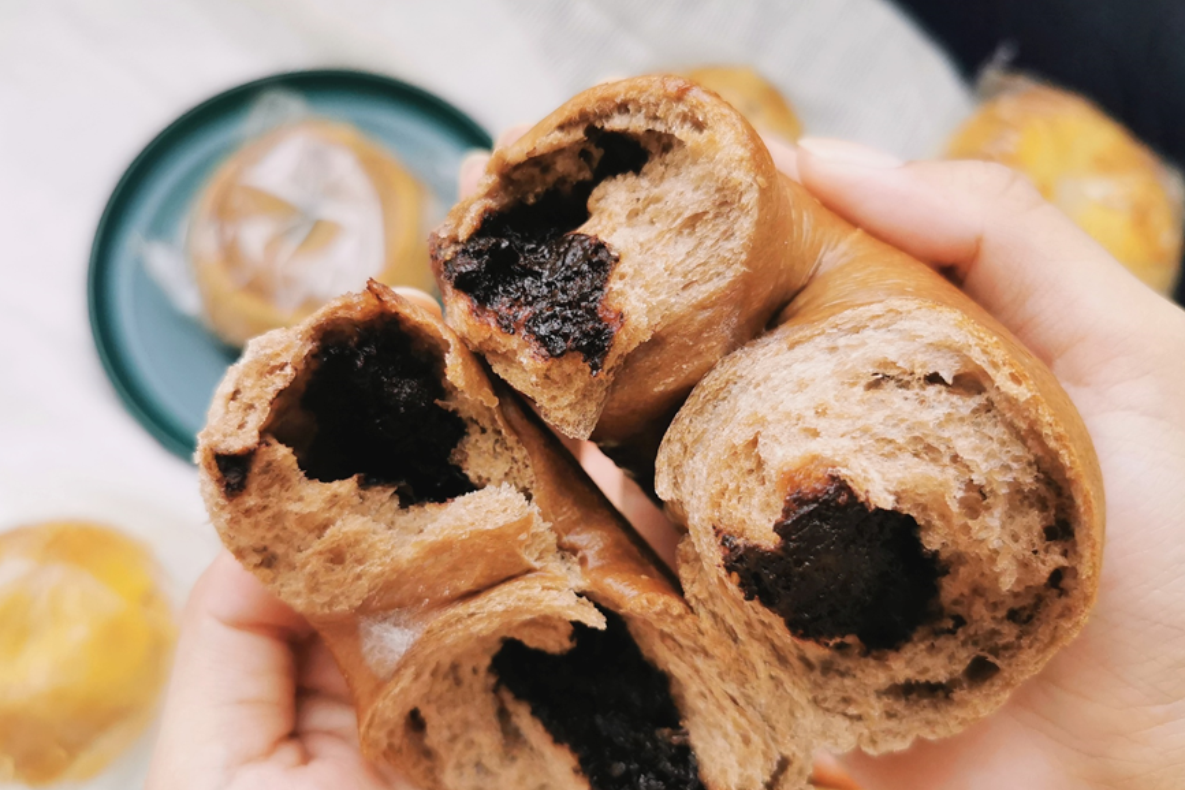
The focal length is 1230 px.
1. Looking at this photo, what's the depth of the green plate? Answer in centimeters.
43.6
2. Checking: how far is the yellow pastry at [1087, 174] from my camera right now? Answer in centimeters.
46.9
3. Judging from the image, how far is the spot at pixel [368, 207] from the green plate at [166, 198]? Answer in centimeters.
7.4
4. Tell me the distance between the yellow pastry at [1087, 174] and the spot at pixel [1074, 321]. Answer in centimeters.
19.9
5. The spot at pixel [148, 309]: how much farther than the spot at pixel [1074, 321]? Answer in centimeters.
12.9
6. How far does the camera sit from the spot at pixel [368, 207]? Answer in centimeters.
42.6
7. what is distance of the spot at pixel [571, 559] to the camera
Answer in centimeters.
26.8
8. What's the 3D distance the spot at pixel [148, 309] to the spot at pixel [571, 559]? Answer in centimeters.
22.9
